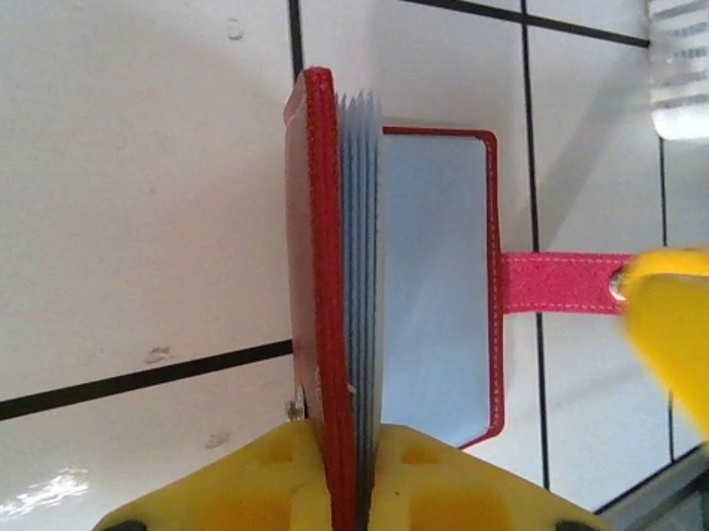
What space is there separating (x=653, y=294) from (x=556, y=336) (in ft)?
0.354

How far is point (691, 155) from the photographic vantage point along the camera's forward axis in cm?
29.7

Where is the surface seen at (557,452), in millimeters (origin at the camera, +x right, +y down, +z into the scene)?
(79, 73, 236)

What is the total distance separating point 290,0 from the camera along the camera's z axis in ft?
0.504

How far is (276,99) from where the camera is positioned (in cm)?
15.3

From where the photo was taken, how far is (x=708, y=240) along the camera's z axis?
31.2cm

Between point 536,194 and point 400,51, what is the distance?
0.079 m

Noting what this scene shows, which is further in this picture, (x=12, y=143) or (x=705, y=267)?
(x=705, y=267)

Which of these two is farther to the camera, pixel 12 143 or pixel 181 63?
pixel 181 63

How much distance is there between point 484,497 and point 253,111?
4.34 inches

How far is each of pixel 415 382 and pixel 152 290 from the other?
83mm

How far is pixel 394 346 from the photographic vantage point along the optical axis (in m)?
0.173

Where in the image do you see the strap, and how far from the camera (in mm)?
(556, 282), 196 mm

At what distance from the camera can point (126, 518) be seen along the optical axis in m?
0.065

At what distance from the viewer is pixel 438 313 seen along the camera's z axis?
182 millimetres

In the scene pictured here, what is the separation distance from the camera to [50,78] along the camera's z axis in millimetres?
119

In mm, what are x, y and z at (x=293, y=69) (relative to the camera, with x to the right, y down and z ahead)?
(-16, -52, 155)

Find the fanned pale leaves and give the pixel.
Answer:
(361, 270)

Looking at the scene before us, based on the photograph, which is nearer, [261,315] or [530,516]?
[530,516]
